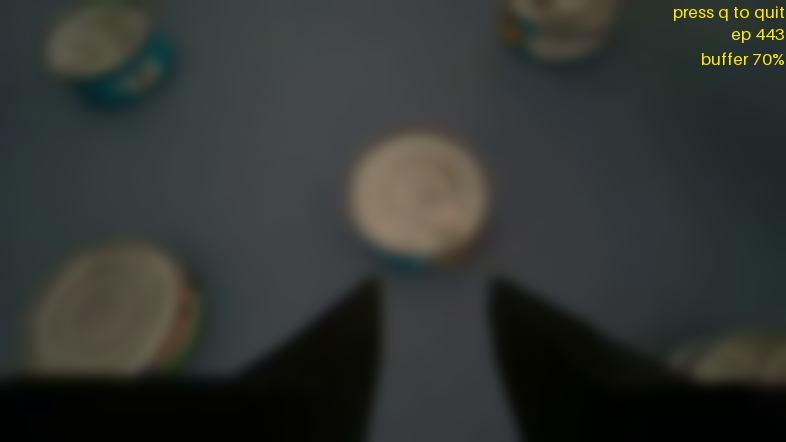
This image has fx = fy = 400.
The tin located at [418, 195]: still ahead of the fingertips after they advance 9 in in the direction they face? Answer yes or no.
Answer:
no
